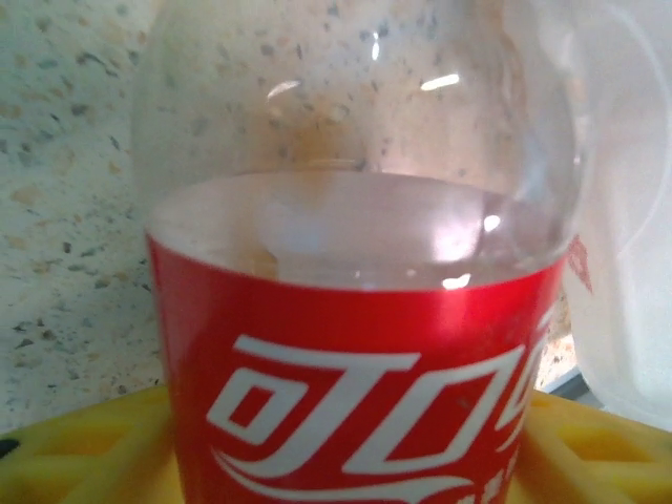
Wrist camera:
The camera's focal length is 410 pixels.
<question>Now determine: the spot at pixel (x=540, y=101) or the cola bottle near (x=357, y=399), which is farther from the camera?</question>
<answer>The spot at pixel (x=540, y=101)</answer>
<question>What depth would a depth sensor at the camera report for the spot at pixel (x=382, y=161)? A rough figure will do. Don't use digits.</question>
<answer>Ten centimetres</answer>
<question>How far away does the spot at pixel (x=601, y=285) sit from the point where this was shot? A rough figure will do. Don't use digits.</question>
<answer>Fifteen centimetres</answer>
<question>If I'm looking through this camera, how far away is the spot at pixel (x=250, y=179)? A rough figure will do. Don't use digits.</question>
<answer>Nine centimetres</answer>
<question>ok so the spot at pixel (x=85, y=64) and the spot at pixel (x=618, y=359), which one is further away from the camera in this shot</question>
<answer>The spot at pixel (x=618, y=359)</answer>
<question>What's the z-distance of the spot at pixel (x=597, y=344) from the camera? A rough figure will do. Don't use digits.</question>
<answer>Seventeen centimetres</answer>
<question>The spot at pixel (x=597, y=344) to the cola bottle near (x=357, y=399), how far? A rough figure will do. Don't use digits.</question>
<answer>Sixteen centimetres</answer>
